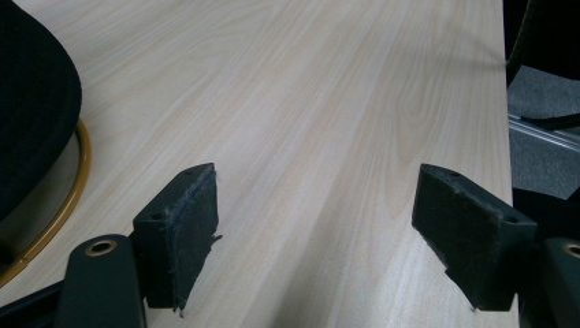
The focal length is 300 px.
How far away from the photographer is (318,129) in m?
0.207

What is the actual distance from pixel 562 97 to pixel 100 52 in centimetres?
191.6

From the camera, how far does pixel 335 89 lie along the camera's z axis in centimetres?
23.5

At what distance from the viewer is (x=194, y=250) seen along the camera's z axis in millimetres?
81

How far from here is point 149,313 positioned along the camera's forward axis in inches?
4.82

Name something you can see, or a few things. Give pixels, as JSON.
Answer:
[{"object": "yellow ring", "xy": [59, 205]}]

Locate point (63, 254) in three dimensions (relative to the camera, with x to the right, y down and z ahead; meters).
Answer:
(-0.108, 0.043, 0.141)

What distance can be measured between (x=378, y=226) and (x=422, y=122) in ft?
0.329

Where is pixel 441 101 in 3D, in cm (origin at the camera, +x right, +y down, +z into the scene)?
(12.3, -5.1, 24.0)

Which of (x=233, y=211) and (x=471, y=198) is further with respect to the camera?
(x=233, y=211)

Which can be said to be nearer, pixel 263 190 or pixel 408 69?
pixel 263 190

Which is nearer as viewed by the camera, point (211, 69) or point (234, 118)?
point (234, 118)

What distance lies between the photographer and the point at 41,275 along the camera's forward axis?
134 mm

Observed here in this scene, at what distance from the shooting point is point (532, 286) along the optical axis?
0.212 ft

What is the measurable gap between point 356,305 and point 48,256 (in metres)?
0.147

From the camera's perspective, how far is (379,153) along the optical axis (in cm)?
19.9

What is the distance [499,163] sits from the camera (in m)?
0.205

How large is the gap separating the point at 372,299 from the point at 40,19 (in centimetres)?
33.3
